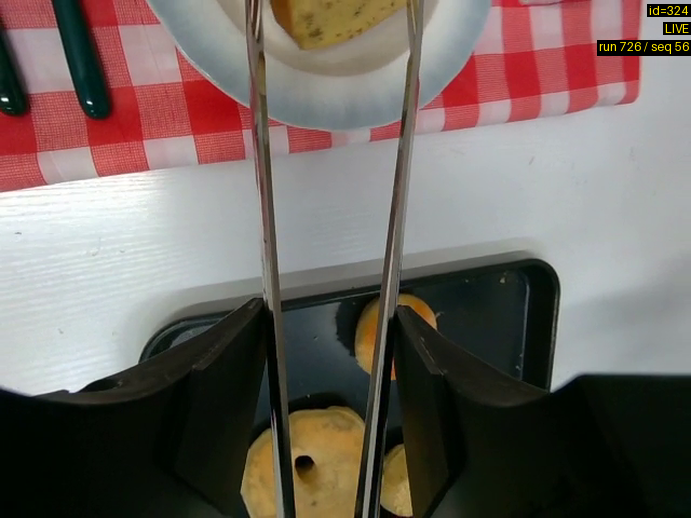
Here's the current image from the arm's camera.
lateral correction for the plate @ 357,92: right
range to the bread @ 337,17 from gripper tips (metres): 0.15
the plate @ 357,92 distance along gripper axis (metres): 0.15
